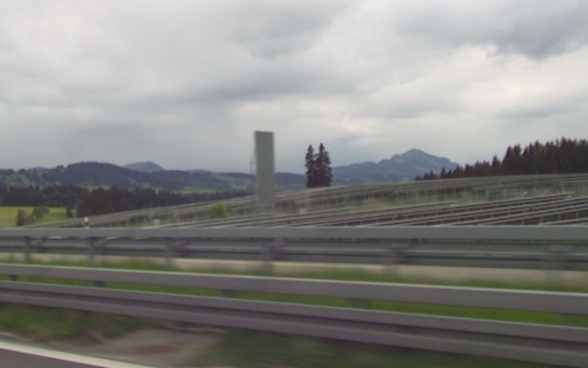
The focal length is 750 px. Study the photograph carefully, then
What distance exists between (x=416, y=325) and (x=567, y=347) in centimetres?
128

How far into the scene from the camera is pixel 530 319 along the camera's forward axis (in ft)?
23.7

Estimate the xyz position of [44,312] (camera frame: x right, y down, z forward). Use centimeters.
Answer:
(-345, 174, 1000)

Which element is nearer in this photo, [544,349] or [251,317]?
[544,349]

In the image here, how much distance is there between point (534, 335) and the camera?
6196mm

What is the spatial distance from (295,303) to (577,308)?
135 inches

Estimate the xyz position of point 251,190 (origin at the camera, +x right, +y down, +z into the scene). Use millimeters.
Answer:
(-1909, 318, 33078)

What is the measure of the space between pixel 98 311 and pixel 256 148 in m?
23.9

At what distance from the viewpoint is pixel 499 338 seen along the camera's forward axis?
6.43 meters

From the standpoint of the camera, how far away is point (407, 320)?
6.82 meters

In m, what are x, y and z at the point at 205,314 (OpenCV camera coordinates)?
(-0.99, 1.40, 8.23)

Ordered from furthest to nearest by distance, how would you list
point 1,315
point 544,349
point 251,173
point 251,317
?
point 251,173, point 1,315, point 251,317, point 544,349

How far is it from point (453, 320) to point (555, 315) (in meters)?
0.93

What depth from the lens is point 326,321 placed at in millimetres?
7346

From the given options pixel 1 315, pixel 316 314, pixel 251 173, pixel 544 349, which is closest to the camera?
pixel 544 349

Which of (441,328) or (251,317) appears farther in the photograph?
(251,317)

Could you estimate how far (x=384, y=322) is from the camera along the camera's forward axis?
277 inches

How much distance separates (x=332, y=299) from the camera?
8825mm

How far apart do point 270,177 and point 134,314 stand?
24756mm

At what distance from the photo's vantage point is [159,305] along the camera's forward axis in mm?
8761

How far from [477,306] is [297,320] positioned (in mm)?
1713

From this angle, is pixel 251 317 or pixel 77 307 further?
pixel 77 307

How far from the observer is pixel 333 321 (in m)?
7.28
